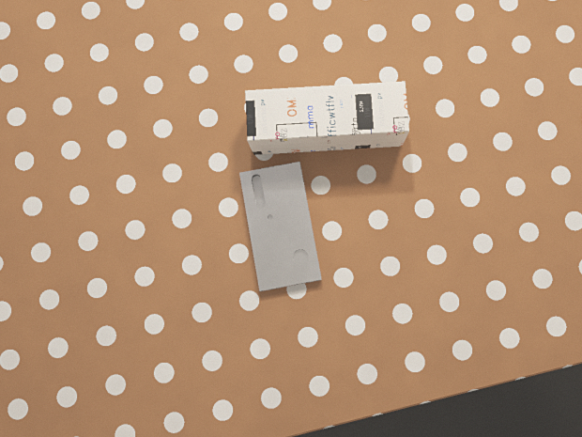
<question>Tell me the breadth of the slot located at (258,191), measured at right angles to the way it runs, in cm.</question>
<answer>1.0</answer>
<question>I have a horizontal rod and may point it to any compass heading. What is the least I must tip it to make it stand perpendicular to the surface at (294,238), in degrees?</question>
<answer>90</answer>
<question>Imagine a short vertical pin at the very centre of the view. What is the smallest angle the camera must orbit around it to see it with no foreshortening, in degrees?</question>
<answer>82</answer>
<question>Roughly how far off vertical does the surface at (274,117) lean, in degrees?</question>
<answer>90</answer>
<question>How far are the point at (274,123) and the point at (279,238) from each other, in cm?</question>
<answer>12.2</answer>
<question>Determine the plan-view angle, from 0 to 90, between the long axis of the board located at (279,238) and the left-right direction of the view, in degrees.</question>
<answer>80</answer>
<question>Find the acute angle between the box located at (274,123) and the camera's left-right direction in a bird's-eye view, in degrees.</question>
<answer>3</answer>
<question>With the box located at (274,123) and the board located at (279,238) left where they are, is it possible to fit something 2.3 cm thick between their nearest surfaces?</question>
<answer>No</answer>
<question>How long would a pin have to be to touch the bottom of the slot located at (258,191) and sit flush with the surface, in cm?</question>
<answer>0.8</answer>
